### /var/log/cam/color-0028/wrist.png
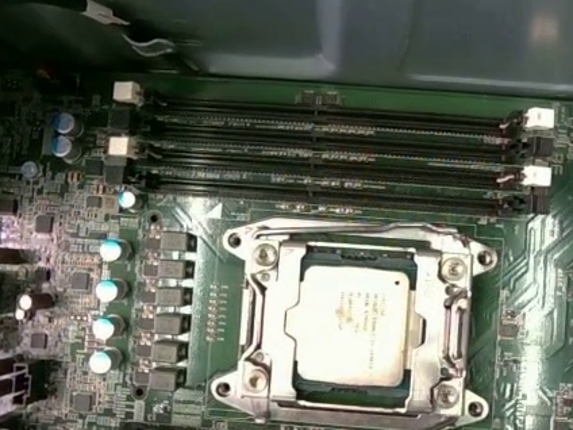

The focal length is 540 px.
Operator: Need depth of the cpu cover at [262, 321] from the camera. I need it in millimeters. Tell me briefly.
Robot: About 197 millimeters.
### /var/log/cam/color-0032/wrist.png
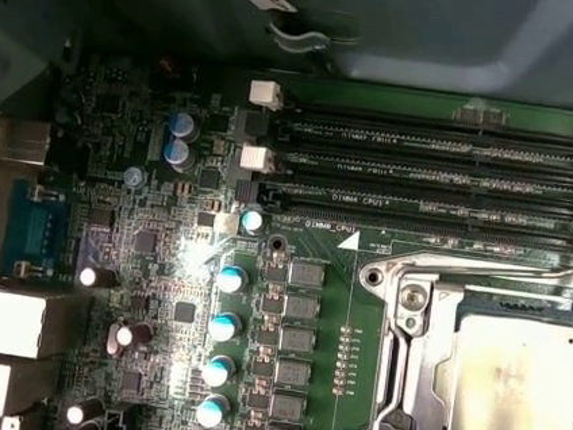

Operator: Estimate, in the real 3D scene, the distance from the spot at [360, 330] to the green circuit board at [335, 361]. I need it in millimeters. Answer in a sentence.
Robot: I'd say 13 millimeters.
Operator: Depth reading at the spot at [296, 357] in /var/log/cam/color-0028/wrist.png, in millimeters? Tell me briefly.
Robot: Roughly 192 millimeters.
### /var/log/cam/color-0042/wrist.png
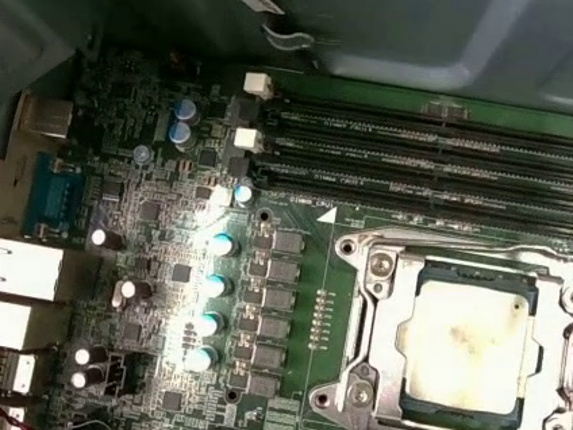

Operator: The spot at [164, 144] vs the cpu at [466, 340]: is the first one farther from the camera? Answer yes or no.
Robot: Yes
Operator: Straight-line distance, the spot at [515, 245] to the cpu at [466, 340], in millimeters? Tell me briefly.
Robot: Straight line: 39 millimeters.
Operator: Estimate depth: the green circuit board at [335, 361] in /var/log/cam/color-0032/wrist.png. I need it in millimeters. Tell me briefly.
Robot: 168 millimeters.
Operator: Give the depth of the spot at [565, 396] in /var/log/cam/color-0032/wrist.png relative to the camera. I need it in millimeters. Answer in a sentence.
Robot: Its depth is about 153 millimeters.
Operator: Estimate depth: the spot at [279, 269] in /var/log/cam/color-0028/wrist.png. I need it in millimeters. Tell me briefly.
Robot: Roughly 196 millimeters from the viewpoint.
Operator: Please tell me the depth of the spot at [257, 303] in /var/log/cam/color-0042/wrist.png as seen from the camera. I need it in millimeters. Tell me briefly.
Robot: Roughly 195 millimeters.
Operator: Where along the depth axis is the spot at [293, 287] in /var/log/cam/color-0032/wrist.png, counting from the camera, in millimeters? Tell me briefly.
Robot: Approximately 170 millimeters.
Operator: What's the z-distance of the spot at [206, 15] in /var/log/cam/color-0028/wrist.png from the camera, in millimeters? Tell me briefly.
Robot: Roughly 176 millimeters.
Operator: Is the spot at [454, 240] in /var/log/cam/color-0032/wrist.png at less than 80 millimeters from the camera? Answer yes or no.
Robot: No
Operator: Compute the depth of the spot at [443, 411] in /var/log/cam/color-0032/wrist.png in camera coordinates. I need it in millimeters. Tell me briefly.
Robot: Roughly 156 millimeters from the viewpoint.
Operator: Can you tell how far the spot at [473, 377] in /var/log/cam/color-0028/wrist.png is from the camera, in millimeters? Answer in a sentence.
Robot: It's roughly 192 millimeters from the lens.
